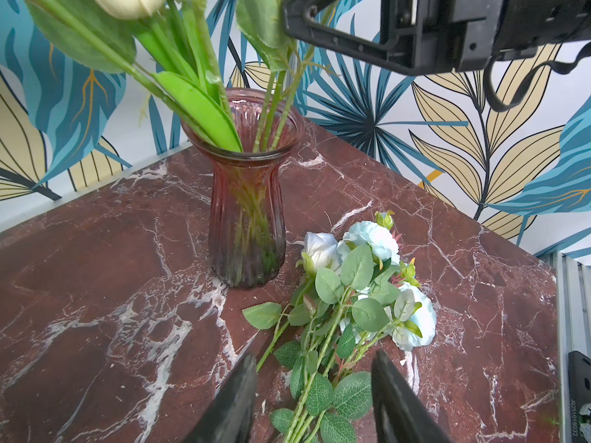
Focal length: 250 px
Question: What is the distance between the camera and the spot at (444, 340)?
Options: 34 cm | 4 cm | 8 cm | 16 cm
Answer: 34 cm

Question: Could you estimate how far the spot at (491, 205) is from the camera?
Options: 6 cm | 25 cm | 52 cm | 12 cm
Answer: 52 cm

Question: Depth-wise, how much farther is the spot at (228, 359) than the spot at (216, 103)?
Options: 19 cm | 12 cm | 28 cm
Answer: 12 cm

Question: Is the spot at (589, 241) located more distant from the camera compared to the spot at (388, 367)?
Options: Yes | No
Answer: Yes

